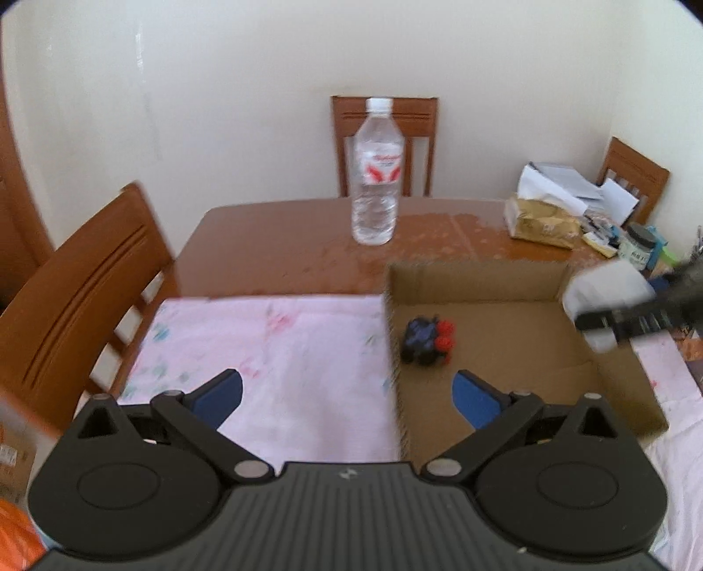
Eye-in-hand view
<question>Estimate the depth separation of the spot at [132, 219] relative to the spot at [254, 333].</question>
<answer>2.6 in</answer>
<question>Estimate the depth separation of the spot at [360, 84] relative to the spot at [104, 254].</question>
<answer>24.2 in</answer>
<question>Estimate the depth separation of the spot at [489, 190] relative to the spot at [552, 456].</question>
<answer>48.8 in</answer>
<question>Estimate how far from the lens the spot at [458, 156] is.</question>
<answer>47.1 in</answer>
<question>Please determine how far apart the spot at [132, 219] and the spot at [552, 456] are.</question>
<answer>22.0 in</answer>
